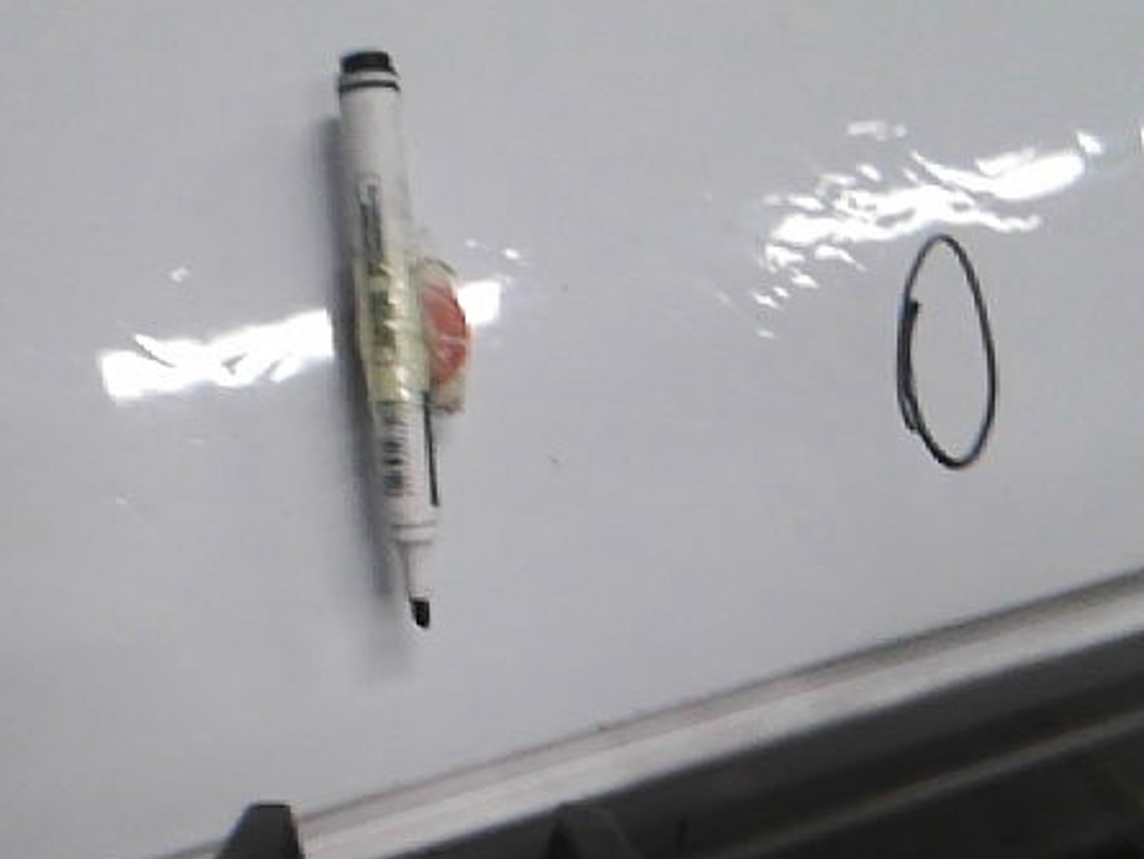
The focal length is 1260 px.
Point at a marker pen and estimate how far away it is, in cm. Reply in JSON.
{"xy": [368, 91], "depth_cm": 29.6}
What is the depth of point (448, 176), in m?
0.327
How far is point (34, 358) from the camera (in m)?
0.304
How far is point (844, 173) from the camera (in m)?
0.357
